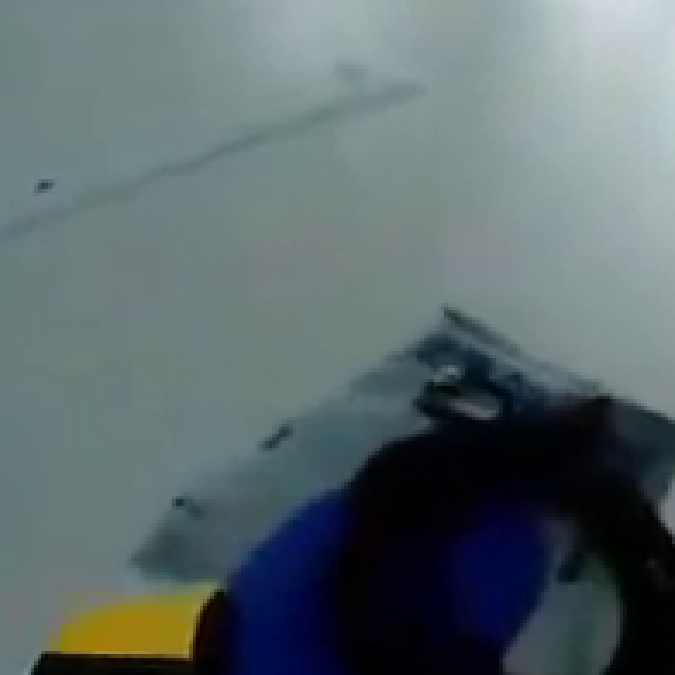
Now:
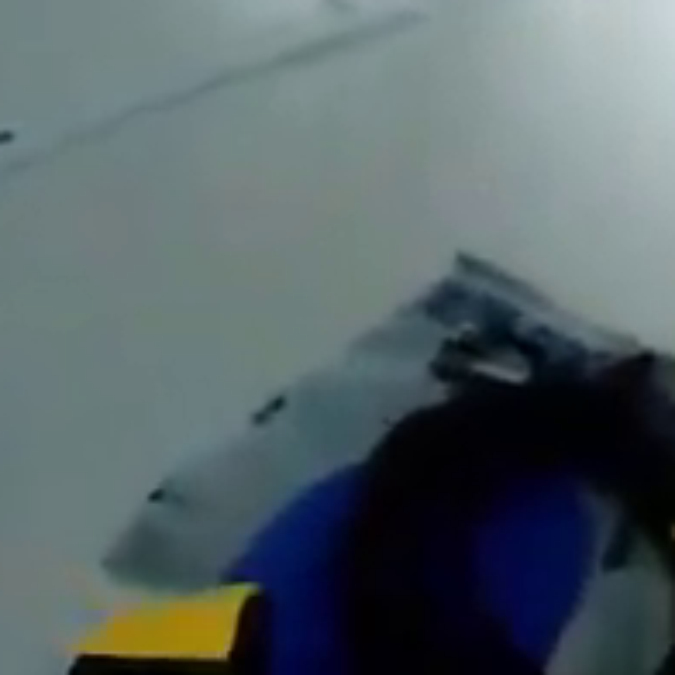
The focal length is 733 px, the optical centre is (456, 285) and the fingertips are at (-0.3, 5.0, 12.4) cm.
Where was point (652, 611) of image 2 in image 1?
[602, 618]
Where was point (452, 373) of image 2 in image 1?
[435, 410]
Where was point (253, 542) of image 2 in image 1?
[259, 546]
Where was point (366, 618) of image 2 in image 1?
[352, 611]
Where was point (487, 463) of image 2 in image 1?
[460, 486]
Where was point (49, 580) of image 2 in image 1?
[68, 585]
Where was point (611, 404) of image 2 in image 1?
[570, 439]
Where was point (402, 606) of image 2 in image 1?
[382, 603]
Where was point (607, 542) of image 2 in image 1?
[563, 558]
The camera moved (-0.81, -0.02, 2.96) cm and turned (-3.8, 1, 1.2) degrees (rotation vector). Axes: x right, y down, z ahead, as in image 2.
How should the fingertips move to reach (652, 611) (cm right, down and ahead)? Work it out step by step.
In image 1: (602, 618)
Lens distortion: large, but it mostly cancels out here
With the camera's turn undone = (602, 618) rotated by (3.8, -1, -1.2) degrees = (591, 557)
Shift in x = 591 − 652 = -61 px
Pixels from centre = 591 − 456 = 135 px
Depth = (focal length × move right − pixels from centre × move ahead) / shift = (733 × (-0.81) − 135 × 2.96) / (-61) = (-593.73 − 399.6) / (-61) = -993.33 / (-61) = 16.3 cm
Right of the camera ≈ 4.8 cm
Down from the camera ≈ 8.0 cm
Offset = (right, down, depth) − fingertips = (4.8, 8.0, 16.3) − (-0.3, 5.0, 12.4) = (5.1, 3.0, 3.9) cm
Between the fingers? no
